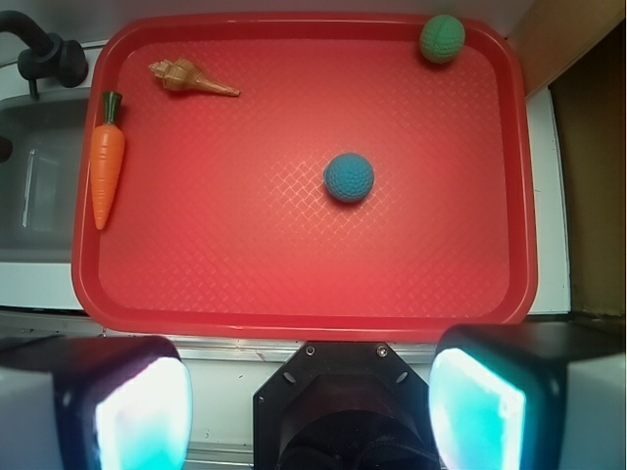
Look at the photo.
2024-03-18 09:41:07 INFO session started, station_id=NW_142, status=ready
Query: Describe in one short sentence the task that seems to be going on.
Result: The gripper seems to be positioned over a tray to pick up or sort small objects.
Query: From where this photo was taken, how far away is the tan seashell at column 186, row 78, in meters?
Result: About 0.297 m from the camera.
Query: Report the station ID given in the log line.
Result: The station ID is NW_142.
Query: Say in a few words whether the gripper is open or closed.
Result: The gripper is open.
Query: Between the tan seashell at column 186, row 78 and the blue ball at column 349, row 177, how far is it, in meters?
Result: They're about 0.181 m apart.
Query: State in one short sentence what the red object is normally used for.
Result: It is normally used for carrying or holding food and other items.
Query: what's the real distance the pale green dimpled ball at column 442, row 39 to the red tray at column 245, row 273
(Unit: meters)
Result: ~0.280 m
